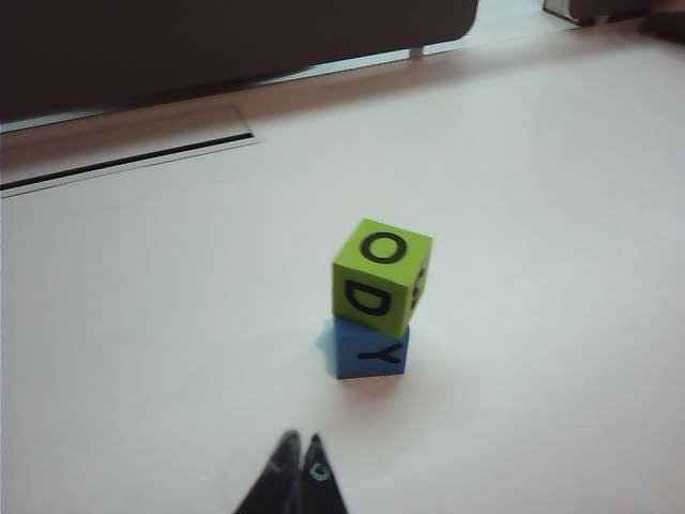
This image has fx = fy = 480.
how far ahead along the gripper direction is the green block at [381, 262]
19.5cm
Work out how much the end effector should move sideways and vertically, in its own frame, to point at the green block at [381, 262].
2.6cm to the right; 6.8cm down
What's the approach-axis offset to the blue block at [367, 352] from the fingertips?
19.6cm
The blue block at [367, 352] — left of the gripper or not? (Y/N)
N
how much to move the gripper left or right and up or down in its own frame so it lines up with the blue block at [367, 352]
1.8cm to the right; 14.0cm down
